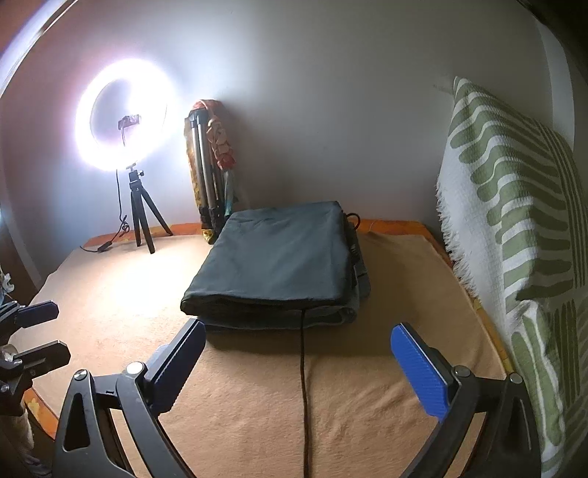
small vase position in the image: small vase not found
the folded tripod depth value: 46.6 centimetres
spatial distance the tan blanket near column 257, row 405 to pixel column 305, row 107: 55.7 centimetres
